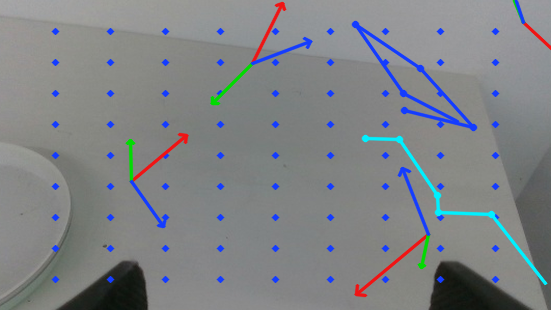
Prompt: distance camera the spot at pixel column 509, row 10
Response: About 0.569 m

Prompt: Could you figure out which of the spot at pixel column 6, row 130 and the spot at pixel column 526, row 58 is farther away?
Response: The spot at pixel column 526, row 58

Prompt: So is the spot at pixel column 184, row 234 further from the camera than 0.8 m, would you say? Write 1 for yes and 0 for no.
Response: 0

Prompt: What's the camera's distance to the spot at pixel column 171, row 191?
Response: About 0.439 m

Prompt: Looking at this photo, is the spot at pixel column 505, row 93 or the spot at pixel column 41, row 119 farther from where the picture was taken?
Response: The spot at pixel column 505, row 93

